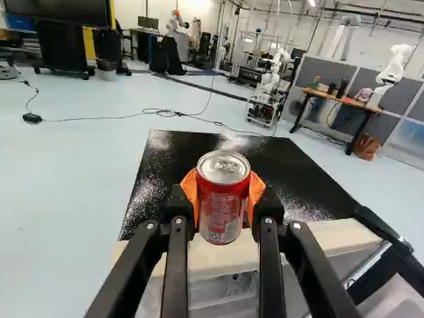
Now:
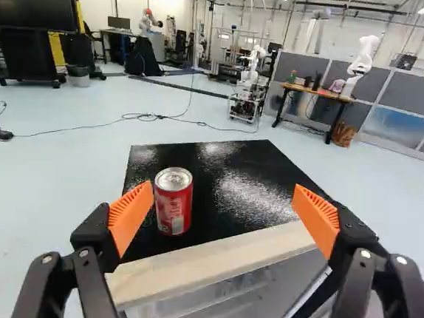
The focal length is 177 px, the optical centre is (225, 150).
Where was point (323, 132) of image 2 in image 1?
[344, 143]
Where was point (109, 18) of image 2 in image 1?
[139, 17]
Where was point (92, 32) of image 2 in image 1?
[122, 30]
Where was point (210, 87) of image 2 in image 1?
[229, 89]
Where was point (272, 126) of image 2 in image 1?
[290, 131]
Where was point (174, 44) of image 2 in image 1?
[198, 46]
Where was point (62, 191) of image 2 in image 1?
[81, 175]
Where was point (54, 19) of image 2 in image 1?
[88, 14]
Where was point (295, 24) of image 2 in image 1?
[322, 30]
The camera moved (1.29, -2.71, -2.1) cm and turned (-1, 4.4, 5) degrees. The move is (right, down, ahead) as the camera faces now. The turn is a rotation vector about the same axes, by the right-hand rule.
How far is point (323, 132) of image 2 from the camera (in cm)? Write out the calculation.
In image 1: (344, 143)
Lens distortion: small
Corrected for the turn = (344, 143) rotated by (1, -4.4, -5) degrees = (324, 131)
Shift in x = 324 − 323 = 1 px, too small to triangulate
Depth by eye ≈ 328.0 cm
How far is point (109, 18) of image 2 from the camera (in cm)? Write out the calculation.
In image 1: (139, 17)
Lens distortion: too large to triangulate
Depth by eye ≈ 551.6 cm
